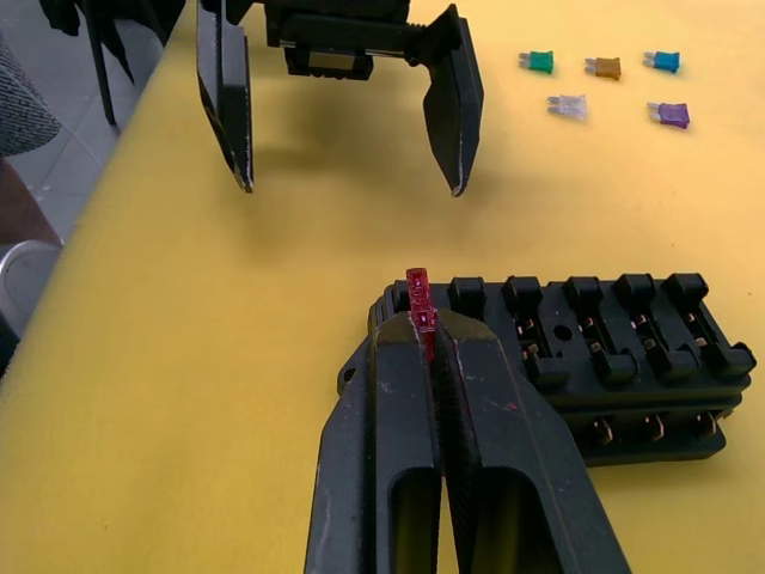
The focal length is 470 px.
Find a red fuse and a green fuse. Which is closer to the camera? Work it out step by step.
Red fuse: pixel (418, 280), depth ~ 12.2 cm
Green fuse: pixel (532, 60), depth ~ 28.3 cm
Depths: 12.2 < 28.3
Closer: red fuse
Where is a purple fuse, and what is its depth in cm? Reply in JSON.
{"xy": [673, 114], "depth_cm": 26.0}
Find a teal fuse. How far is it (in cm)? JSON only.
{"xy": [662, 60], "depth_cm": 29.6}
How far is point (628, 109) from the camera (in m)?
0.27
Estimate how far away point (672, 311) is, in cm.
14.1
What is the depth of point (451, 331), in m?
0.08
